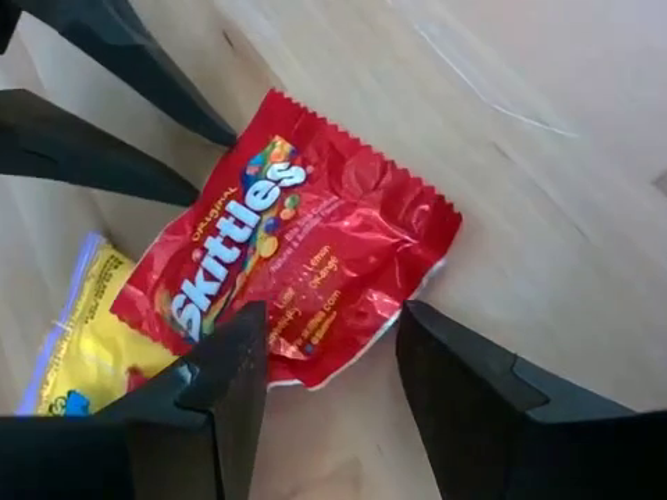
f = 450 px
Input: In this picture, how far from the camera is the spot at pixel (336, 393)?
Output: Approximately 0.119 meters.
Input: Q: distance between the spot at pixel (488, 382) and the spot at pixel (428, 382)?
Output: Roughly 0.022 meters in a straight line.
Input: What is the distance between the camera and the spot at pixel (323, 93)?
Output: The camera is 0.128 meters from the spot at pixel (323, 93).
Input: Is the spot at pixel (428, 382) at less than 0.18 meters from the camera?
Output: yes
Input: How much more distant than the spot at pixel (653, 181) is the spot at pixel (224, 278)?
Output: The gap is 0.028 meters.
